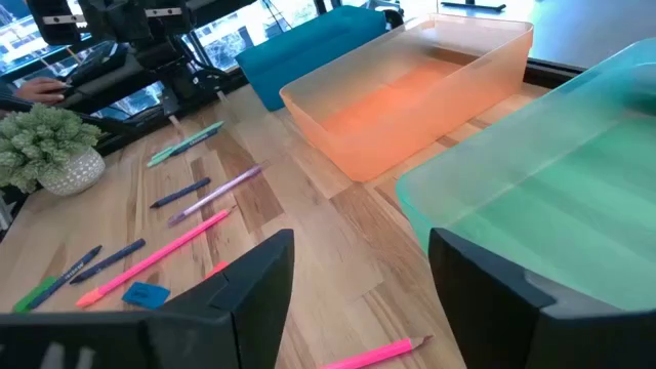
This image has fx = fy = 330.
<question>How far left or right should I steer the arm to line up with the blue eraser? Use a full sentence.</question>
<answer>Taken left-right from the claw, the blue eraser is located 19.3 cm left.</answer>
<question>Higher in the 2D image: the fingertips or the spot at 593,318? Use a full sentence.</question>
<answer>In the 2D image, the fingertips appear higher than the spot at 593,318.</answer>
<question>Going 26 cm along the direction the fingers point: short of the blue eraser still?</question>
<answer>No</answer>
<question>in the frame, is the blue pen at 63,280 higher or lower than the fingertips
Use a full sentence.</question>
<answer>In the frame, the blue pen at 63,280 appears lower than the fingertips.</answer>
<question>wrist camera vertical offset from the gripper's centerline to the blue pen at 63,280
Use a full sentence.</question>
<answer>On the wrist cam picture, the blue pen at 63,280 is away from where the fingers aim, vertically, by 18.4 cm down.</answer>
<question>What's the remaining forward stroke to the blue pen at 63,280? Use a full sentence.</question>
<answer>In the gripper's forward direction, the gap from the tips to the blue pen at 63,280 measures 22.4 cm.</answer>
